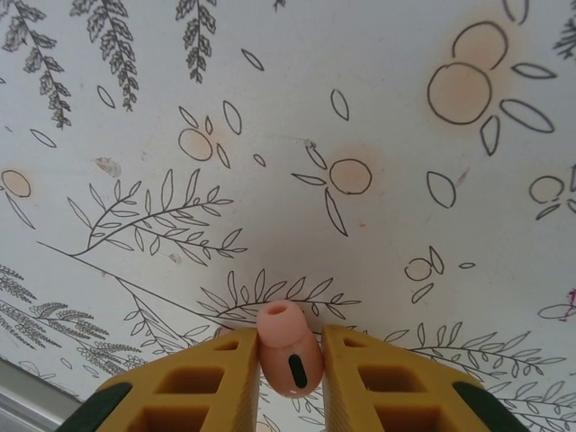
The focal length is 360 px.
How far from the spot at (398, 385) is the cloth located at (360, 108), in cm? 5.6 centimeters
For this image, determine the depth of the cloth located at (360, 108). Give it in cm. 6.6 centimeters
What depth would a depth sensor at the camera report for the spot at (90, 47), in cm? 7.2 centimeters
